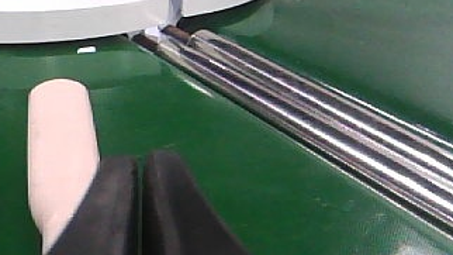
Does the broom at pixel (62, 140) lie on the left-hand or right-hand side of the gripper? With respect to the fingers, the broom at pixel (62, 140) is located on the left.
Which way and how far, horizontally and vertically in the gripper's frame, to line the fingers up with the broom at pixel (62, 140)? To line the gripper up with the broom at pixel (62, 140) in its own frame, it should move 4 cm left and 12 cm down.
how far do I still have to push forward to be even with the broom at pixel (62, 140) For the fingertips to be even with the broom at pixel (62, 140), the arm must advance 23 cm.
